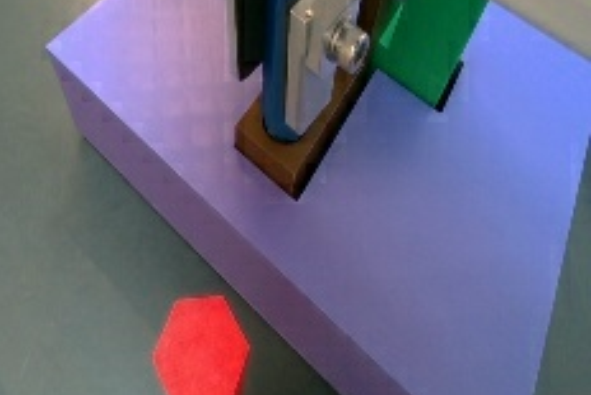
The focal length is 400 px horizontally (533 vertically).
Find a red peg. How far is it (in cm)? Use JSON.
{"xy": [205, 368], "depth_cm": 9.1}
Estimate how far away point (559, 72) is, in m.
0.209
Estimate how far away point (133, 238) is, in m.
0.210
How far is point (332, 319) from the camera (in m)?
0.145
